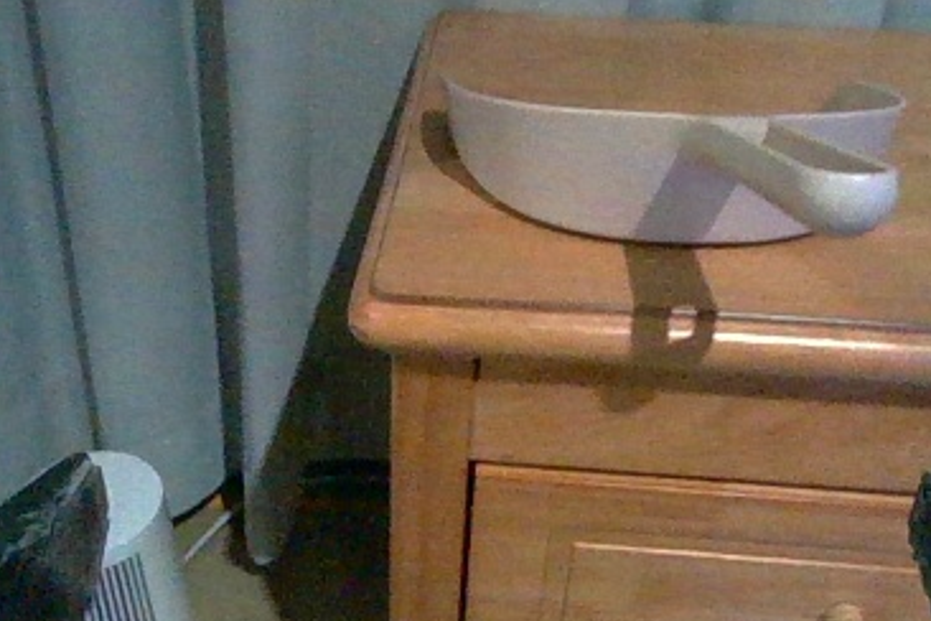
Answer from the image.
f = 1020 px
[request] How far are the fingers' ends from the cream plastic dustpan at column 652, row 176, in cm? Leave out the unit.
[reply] 34.4
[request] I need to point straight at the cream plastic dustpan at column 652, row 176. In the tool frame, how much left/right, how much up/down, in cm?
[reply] right 9.1, then down 10.4
